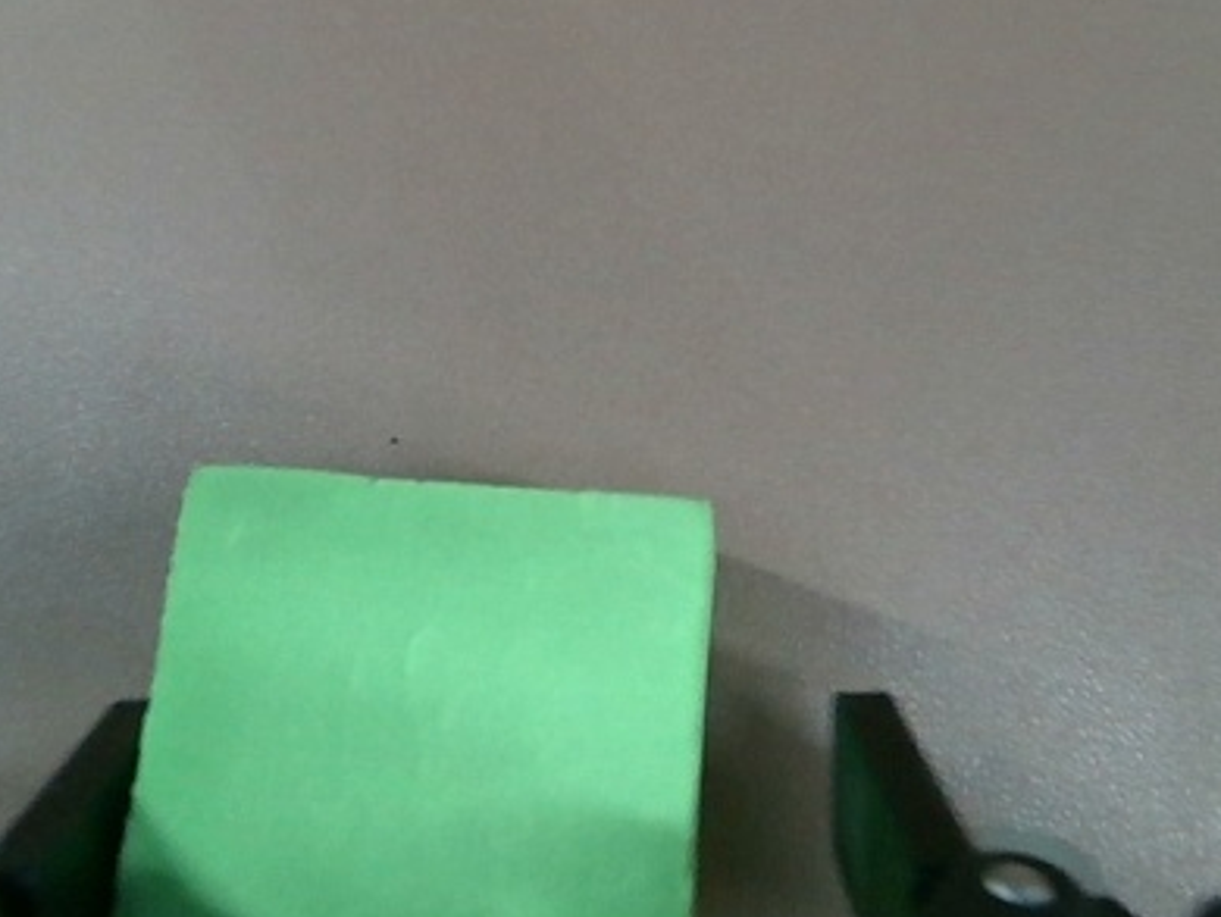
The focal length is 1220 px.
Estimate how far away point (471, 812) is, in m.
0.124
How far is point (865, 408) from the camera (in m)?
0.191
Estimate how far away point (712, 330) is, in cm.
19.7
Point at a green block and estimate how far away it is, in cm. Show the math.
Position in the image: (414, 790)
Opposite edges: (144, 744), (697, 780)
Size in the image = sqrt((697 - 144)**2 + (780 - 744)**2) = 554 px
True size ~ 5.9 cm
Distance from the camera = focal length * true size / size in the image = 1220 * 5.9 / 554 = 13.0 cm
